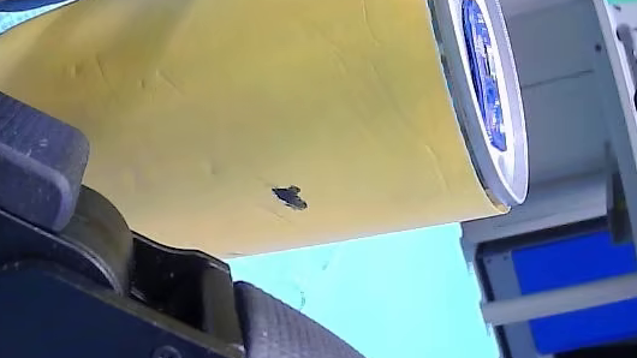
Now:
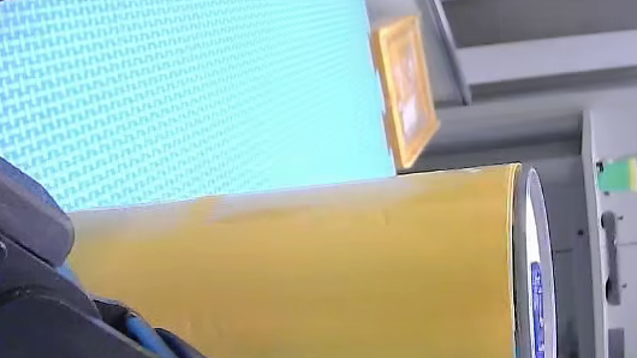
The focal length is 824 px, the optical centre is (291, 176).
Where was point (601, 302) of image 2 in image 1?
[632, 115]
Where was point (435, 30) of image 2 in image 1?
out of view
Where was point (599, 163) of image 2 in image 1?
out of view
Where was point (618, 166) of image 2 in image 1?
out of view
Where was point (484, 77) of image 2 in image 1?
out of view
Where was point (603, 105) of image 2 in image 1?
out of view
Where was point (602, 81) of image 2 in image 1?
out of view
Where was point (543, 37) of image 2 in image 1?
out of view
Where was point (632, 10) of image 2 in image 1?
out of view
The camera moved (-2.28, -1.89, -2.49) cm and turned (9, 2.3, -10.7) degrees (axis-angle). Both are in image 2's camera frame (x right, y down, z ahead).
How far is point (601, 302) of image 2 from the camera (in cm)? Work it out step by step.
In image 1: (632, 115)
Lens distortion: too large to triangulate
Depth ~ 161.3 cm
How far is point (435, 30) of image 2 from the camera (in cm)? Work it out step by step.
In image 1: out of view, so can't triangulate
Depth ~ 221.0 cm
